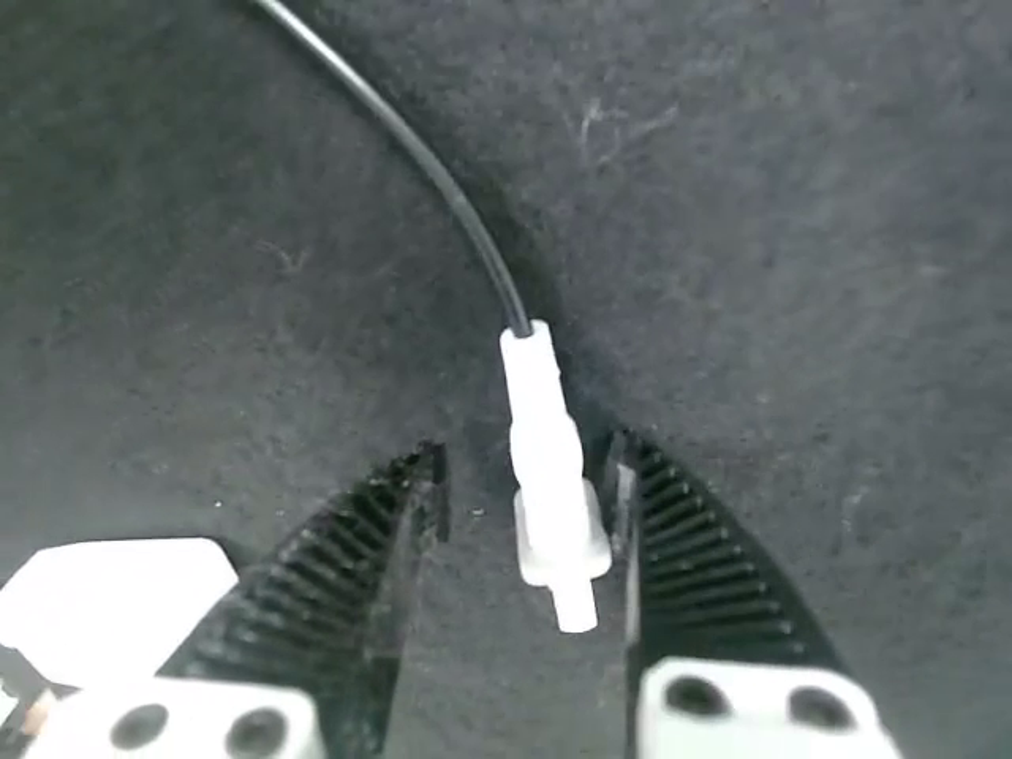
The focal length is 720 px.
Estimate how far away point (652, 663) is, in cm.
8.1
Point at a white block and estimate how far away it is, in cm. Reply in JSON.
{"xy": [111, 587], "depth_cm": 16.3}
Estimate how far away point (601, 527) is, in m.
0.120
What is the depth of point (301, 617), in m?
0.090
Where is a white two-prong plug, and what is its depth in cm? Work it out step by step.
Position in the image: (554, 476)
Edges: (507, 330), (583, 632)
Apparent size = sqrt((583 - 507)^2 + (632 - 330)^2) = 311 px
Physical size ≈ 5.2 cm
Depth = focal length * physical size / apparent size = 720 * 5.2 / 311 = 12.0 cm
